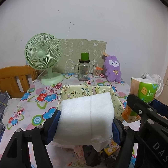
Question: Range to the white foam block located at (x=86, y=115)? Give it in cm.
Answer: The white foam block located at (x=86, y=115) sits about 9.1 cm away.

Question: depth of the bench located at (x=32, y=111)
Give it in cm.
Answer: I'd estimate 28.5 cm.

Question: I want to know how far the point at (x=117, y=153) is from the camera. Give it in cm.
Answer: 14.9 cm or so.

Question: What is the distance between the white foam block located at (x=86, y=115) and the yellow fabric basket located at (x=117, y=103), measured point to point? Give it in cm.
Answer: About 18.4 cm, straight-line.

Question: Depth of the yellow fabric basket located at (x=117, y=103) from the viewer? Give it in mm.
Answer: The yellow fabric basket located at (x=117, y=103) sits about 238 mm away.

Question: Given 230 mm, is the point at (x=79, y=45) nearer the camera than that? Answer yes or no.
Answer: No.

